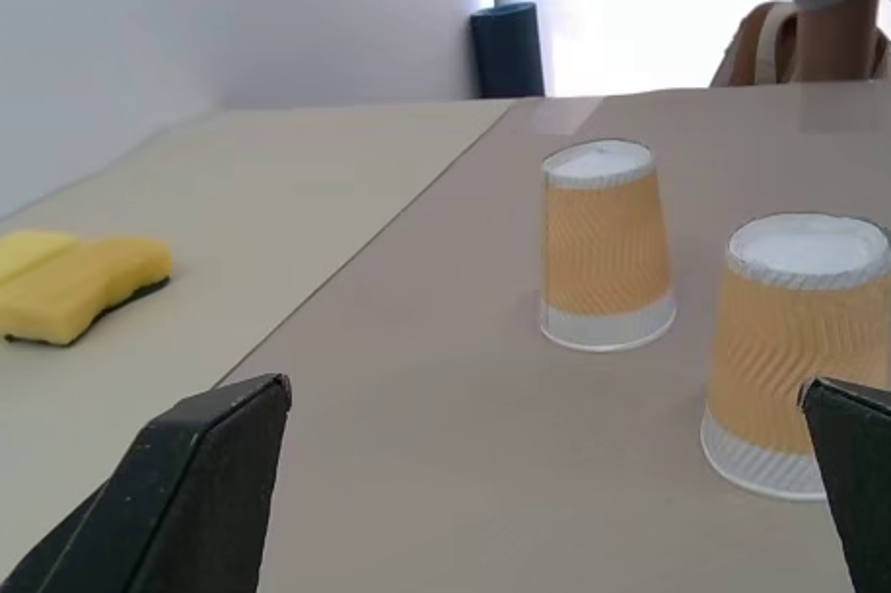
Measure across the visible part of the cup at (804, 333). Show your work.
Real size ~ 10.0 cm
Edge pixels: (781, 496), (821, 215)
Apparent size = sqrt((821 - 781)**2 + (496 - 215)**2) = 284 px
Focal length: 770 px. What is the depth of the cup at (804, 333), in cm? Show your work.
Depth = focal length * real size / apparent size = 770 * 10.0 / 284 = 27.1 cm
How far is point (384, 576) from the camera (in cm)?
26.1
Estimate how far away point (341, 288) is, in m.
0.461
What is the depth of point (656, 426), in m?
0.308
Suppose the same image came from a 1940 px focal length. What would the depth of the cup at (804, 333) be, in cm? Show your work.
Depth = focal length * real size / apparent size = 1940 * 10.0 / 284 = 68.3 cm
